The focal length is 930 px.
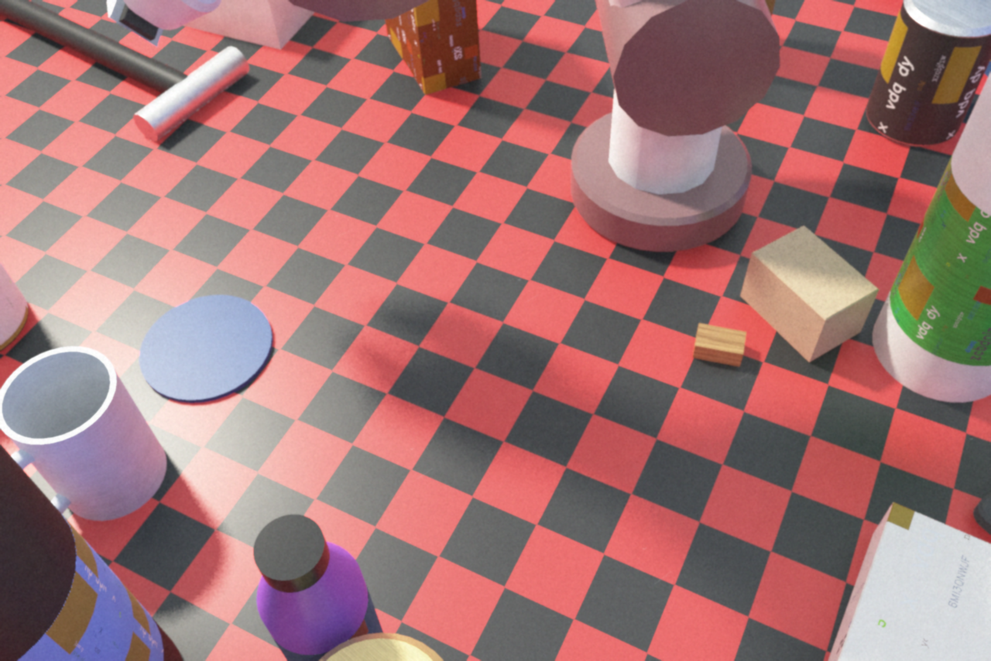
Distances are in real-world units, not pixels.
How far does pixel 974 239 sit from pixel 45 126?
729 mm

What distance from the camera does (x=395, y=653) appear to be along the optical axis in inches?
16.02

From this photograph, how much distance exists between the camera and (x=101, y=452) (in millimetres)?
527

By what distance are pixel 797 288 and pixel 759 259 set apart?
0.109 feet

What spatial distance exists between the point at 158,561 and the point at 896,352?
479 mm

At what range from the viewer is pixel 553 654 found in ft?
1.686

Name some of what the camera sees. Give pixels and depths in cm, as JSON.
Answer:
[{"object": "mug", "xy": [90, 455], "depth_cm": 52.3}, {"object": "coaster", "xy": [206, 348], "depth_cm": 64.9}]

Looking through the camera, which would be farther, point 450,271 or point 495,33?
point 495,33

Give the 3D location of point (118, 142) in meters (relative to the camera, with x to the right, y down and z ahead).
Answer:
(-0.321, -0.160, 0.794)

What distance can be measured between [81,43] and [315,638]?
0.660m

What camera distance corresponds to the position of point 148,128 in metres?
0.781

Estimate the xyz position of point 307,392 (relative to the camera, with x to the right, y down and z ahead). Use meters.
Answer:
(-0.126, 0.042, 0.628)

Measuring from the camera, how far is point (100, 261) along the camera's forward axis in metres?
0.709

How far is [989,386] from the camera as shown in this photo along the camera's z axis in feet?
1.953

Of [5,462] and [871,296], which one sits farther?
[871,296]

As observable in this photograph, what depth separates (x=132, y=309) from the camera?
0.679 m

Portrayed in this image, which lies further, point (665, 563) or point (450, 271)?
point (450, 271)

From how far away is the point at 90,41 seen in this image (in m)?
0.845
